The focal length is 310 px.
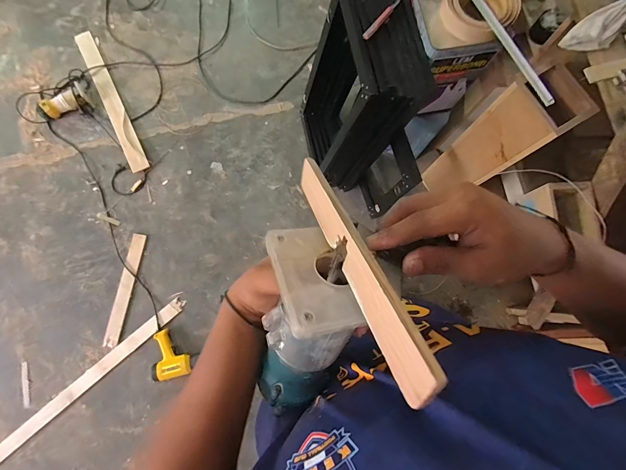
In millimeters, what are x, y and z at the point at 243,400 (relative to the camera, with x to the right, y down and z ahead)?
(-71, 169, 320)

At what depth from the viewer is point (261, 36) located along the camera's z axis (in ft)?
5.224

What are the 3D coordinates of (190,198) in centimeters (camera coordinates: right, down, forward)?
(-53.9, -16.0, 138.4)

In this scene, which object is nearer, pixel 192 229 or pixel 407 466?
pixel 407 466

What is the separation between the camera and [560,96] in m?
0.847

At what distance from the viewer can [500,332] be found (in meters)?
0.276

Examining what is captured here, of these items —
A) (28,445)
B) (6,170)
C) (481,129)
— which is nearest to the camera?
(481,129)

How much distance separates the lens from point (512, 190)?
1295 millimetres

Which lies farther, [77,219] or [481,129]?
[77,219]

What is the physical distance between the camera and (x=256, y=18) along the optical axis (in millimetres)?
1610

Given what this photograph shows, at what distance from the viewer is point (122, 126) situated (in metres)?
1.501

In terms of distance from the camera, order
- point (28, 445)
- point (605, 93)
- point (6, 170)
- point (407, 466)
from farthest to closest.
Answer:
point (6, 170) → point (28, 445) → point (605, 93) → point (407, 466)

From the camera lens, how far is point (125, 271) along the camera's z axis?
4.483ft

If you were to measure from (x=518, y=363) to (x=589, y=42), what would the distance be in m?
0.787

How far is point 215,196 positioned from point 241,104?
485mm

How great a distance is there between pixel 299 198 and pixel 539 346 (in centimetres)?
119.2

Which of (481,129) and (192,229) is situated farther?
(192,229)

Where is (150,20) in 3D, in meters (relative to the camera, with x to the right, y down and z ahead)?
(-0.827, -1.095, 1.606)

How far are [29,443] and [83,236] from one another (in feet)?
2.753

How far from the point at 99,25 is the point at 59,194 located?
91.2cm

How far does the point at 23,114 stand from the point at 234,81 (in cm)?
100.6

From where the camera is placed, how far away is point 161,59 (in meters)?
1.523

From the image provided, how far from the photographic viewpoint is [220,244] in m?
1.423
